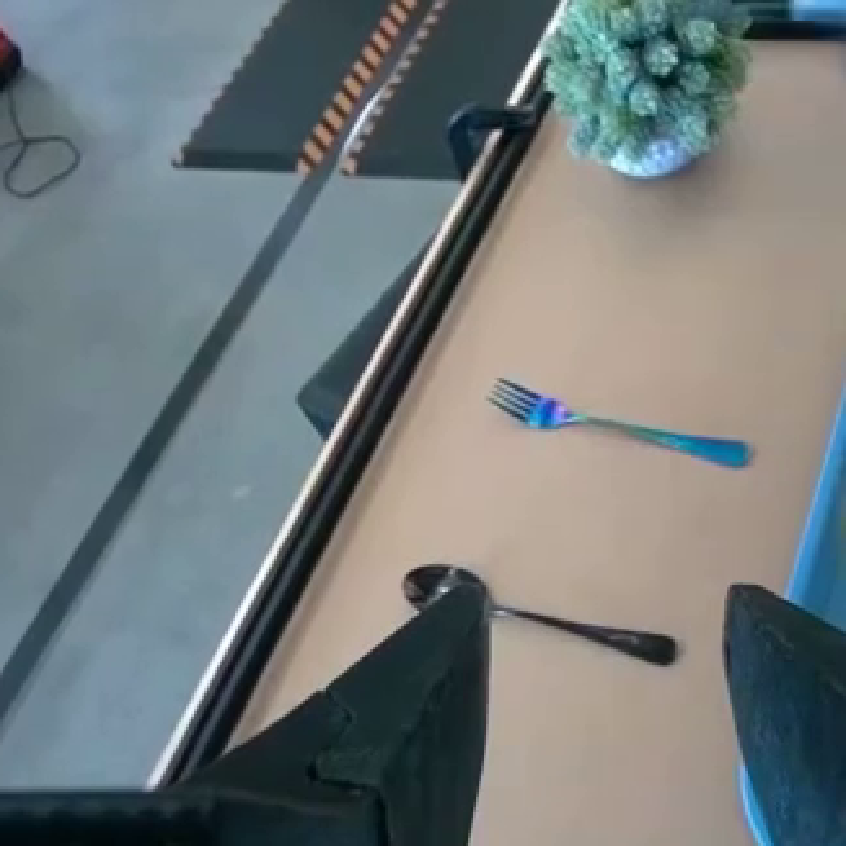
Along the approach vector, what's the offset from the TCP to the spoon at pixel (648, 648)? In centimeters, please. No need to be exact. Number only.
33
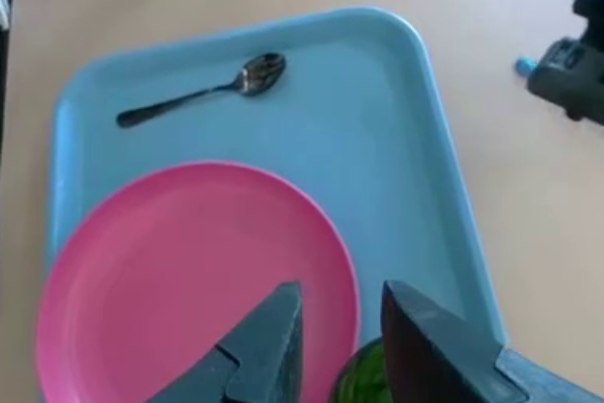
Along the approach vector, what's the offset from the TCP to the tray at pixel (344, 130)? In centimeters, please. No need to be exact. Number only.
37
